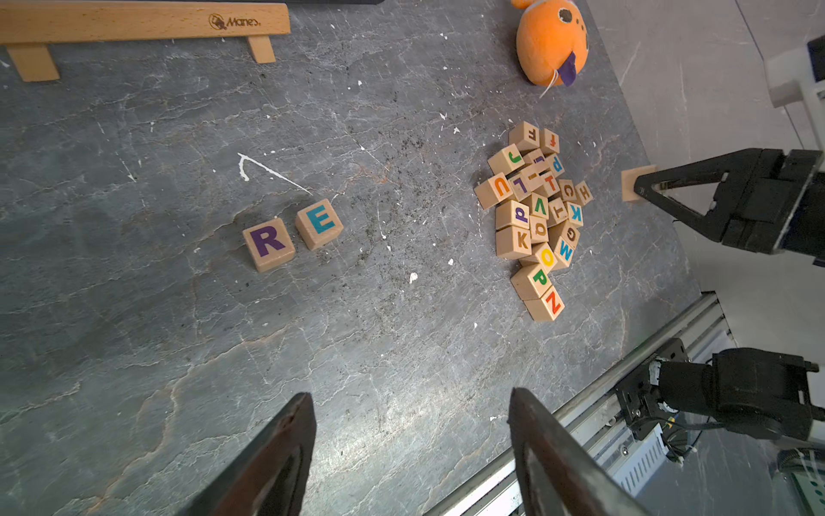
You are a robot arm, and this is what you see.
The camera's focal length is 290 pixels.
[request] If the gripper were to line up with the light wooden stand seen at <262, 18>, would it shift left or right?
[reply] left
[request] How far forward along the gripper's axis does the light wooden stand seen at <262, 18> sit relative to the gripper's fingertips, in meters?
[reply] 0.23
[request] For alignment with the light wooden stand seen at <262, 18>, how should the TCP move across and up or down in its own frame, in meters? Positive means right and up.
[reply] (-0.12, 0.14)
